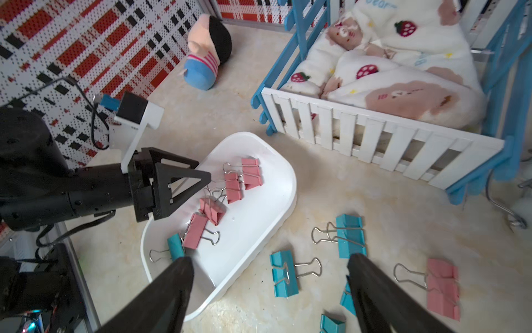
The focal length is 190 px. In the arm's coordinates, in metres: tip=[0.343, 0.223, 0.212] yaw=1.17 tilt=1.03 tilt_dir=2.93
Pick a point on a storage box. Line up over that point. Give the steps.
Storage box: at (253, 230)
Spot straight below the gripper: (309, 279)
Gap right in the picture ≈ -0.084 m
Gap up in the picture ≈ 0.064 m
Picture right, in the arm's axes = (cos(yaw), sin(yaw)) = (cos(1.17), sin(1.17)) = (0.390, 0.921)
Picture up, in the arm's axes = (-sin(yaw), cos(yaw)) = (-0.921, 0.390)
Move = gap right × picture right + gap up × picture up = -0.084 × (0.390, 0.921) + 0.064 × (-0.921, 0.390) = (-0.092, -0.052) m
Target = tip + move = (0.343, 0.223) + (-0.092, -0.052) = (0.251, 0.171) m
Length of the move = √((-0.092)² + (-0.052)²) = 0.106 m
Lined up to begin with (within 0.02 m)? 0.106 ≥ 0.02, so no
